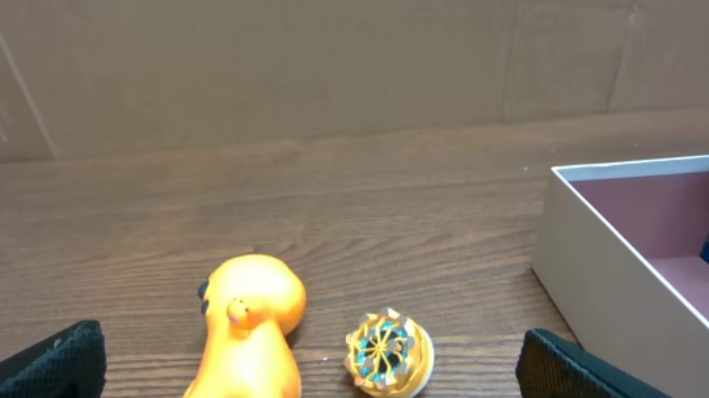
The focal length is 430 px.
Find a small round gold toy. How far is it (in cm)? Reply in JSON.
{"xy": [389, 359], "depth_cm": 24.6}
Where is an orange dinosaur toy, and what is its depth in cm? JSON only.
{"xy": [244, 389], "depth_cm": 20.3}
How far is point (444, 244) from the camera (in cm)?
37.7
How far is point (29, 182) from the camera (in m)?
0.581
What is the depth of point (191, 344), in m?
0.308
